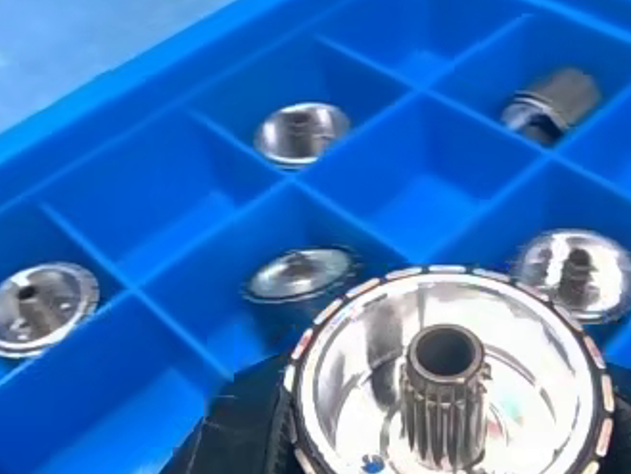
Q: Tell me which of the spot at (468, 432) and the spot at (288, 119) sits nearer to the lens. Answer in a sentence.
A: The nearer one is the spot at (468, 432).
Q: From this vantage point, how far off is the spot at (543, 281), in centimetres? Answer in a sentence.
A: Its depth is about 18.9 cm.
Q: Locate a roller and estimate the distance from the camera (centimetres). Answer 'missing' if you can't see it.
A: (447, 419), 7.9 cm
